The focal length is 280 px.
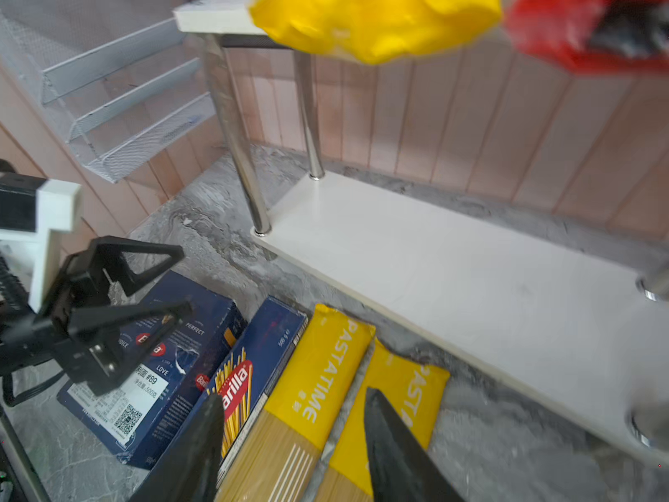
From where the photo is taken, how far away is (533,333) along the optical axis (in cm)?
34.5

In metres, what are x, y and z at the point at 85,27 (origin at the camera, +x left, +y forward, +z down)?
(0.451, 0.437, -0.383)

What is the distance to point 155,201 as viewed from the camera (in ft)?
2.170

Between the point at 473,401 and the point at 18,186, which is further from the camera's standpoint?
the point at 473,401

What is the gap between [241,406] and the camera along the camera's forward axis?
0.315 metres

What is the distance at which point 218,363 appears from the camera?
353mm

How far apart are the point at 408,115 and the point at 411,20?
1.708 ft

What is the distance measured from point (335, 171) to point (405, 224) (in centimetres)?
26.4

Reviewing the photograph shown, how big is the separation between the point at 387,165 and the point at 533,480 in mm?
539

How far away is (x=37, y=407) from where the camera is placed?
1.118 ft

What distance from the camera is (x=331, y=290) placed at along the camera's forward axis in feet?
1.498

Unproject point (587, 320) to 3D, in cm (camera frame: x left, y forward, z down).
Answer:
(-26.9, 35.4, 7.0)

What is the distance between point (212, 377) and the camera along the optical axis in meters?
0.339

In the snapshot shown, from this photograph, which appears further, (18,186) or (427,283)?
(427,283)

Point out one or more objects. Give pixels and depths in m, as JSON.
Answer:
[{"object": "outer yellow bag", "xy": [403, 378], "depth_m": 0.348}, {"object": "shelf", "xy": [473, 282], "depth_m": 0.386}, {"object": "inner yellow bag", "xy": [317, 370], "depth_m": 0.351}, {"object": "narrow box", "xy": [257, 360], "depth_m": 0.346}]

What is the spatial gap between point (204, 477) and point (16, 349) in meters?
0.237

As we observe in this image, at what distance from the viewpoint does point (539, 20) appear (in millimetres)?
91

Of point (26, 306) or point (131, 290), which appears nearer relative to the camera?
point (26, 306)
